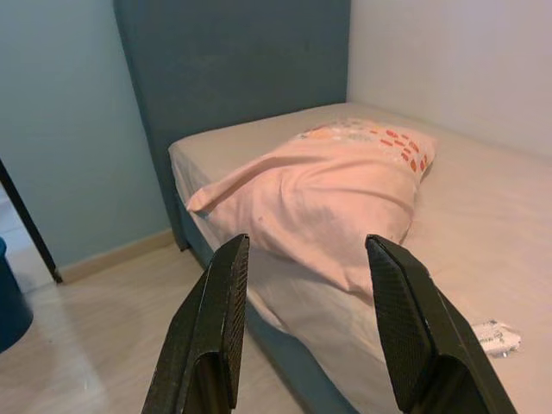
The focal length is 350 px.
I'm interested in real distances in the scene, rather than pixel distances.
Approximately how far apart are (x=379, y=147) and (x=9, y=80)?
0.968 meters

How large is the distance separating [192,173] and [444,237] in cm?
63.5

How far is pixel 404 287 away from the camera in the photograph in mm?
83

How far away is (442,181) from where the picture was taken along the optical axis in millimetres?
868

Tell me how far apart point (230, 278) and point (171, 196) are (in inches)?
47.01

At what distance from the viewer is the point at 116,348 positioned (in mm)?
984

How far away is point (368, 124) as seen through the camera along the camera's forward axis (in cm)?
87.0

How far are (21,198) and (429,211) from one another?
44.77 inches

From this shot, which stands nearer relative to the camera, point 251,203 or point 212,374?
point 212,374

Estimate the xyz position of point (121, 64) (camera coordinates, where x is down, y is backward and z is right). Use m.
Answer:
(-0.420, -1.050, -0.476)

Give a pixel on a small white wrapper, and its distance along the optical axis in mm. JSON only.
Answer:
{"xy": [496, 336], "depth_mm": 458}

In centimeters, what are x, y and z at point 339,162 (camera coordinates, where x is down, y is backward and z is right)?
(-7.4, -63.5, 10.9)

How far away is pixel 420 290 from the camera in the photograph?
8.1 cm

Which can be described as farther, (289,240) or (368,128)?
(368,128)

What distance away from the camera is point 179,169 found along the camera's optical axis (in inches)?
41.04

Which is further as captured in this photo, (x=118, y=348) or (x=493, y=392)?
(x=118, y=348)

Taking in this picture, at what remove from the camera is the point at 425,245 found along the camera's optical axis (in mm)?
657

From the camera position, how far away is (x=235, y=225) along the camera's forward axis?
2.106 feet
